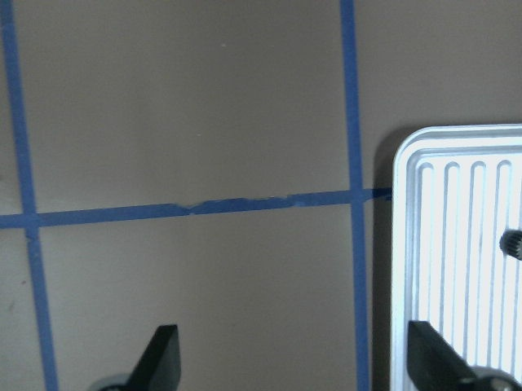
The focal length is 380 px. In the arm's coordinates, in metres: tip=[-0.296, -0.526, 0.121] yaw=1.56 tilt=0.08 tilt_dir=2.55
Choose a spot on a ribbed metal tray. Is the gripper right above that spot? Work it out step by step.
Ribbed metal tray: at (457, 174)
Where the gripper would land: (271, 263)
Error right in the picture ≈ 0.142 m
Error up in the picture ≈ 0.065 m
Picture right, in the arm's axes = (cos(yaw), sin(yaw)) = (cos(1.56), sin(1.56)) = (0.011, 1.000)
Picture up, in the arm's axes = (-sin(yaw), cos(yaw)) = (-1.000, 0.011)
Move = error right × picture right + error up × picture up = 0.142 × (0.011, 1.000) + 0.065 × (-1.000, 0.011) = (-0.063, 0.143) m
New position = tip + move = (-0.296, -0.526) + (-0.063, 0.143) = (-0.359, -0.383) m
Length of the move = √((-0.063)² + 0.143²) = 0.156 m
Lined up (within 0.02 m)? 0.156 ≥ 0.02, so no
